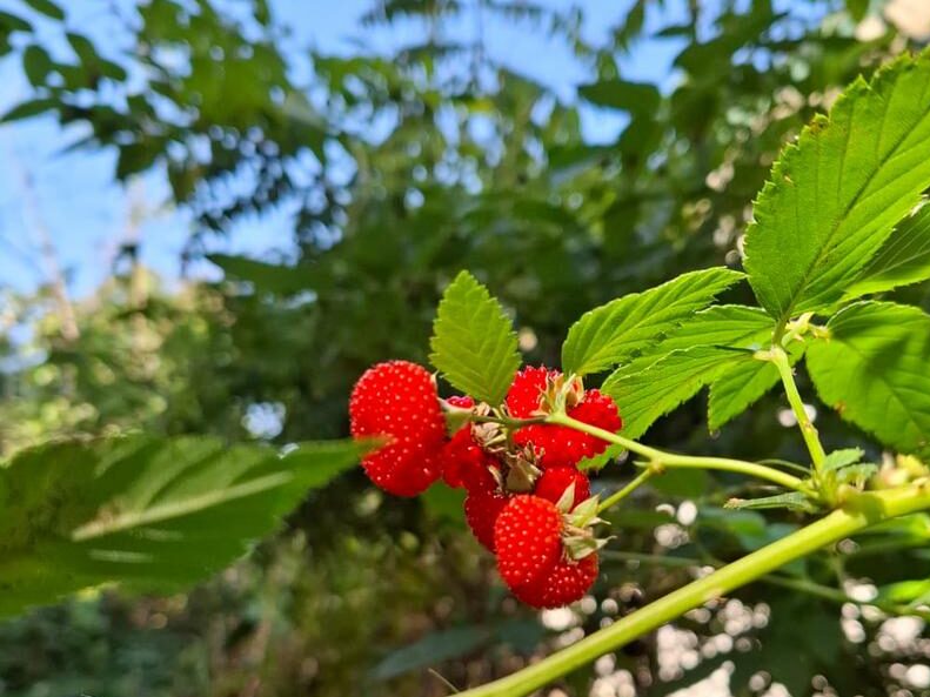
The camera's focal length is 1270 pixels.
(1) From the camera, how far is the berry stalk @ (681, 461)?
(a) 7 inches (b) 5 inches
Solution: a
